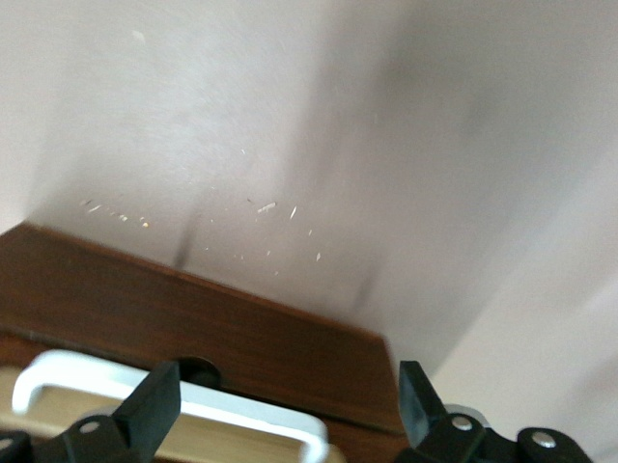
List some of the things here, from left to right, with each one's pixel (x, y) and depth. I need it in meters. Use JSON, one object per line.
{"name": "dark brown wooden cabinet", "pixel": [57, 289], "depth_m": 0.258}
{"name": "white handle", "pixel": [67, 369], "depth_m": 0.184}

